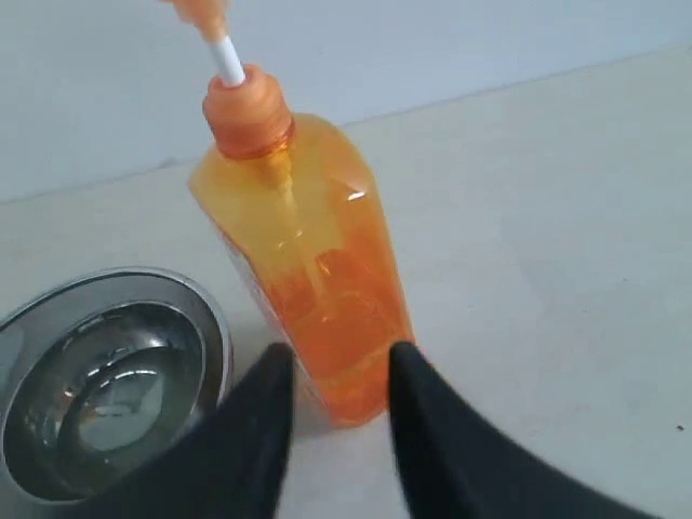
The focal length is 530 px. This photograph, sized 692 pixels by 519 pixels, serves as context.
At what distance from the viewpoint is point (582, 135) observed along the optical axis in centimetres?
51.8

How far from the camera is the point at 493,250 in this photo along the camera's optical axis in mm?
444

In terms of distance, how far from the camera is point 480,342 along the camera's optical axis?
1.269 ft

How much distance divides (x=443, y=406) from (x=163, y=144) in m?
0.596

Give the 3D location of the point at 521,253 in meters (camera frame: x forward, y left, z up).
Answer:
(0.435, -0.144, -0.014)

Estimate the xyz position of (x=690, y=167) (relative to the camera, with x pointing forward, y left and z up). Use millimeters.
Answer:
(459, -295, 59)

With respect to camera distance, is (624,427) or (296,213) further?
(624,427)

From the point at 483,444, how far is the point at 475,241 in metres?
0.390

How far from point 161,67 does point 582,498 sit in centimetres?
57.6

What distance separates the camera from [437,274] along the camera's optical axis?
440 millimetres

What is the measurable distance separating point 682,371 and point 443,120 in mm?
343

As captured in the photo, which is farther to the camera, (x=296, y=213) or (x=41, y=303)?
(x=41, y=303)

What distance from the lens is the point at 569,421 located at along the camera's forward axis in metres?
0.335

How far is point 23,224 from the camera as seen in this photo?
630mm

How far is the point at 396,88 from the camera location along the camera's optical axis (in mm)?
591

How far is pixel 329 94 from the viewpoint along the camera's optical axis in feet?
1.934

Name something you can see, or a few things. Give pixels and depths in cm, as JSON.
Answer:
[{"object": "orange soap bottle", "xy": [308, 248], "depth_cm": 24.1}]

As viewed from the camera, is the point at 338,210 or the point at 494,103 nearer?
the point at 338,210
